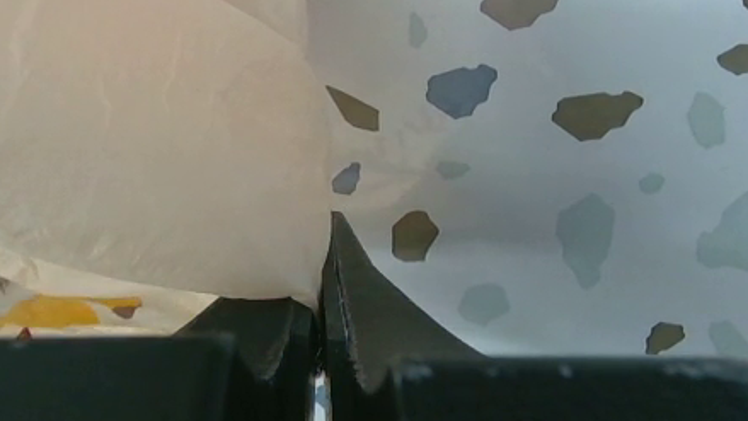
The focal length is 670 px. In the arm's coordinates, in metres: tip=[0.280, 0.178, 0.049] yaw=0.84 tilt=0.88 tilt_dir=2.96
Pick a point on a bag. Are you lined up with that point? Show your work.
Bag: at (23, 69)
Spot straight below the gripper: (319, 227)
Error right in the picture ≈ -0.023 m
Error up in the picture ≈ 0.036 m
Picture right, in the arm's axes = (cos(yaw), sin(yaw)) = (cos(0.84), sin(0.84)) = (0.667, 0.745)
Picture up, in the arm's axes = (-sin(yaw), cos(yaw)) = (-0.745, 0.667)
Move = error right × picture right + error up × picture up = -0.023 × (0.667, 0.745) + 0.036 × (-0.745, 0.667) = (-0.042, 0.007) m
New position = tip + move = (0.280, 0.178) + (-0.042, 0.007) = (0.238, 0.185) m
Distance to move = √((-0.042)² + 0.007²) = 0.043 m
Lined up (within 0.02 m)? 0.043 ≥ 0.02, so no
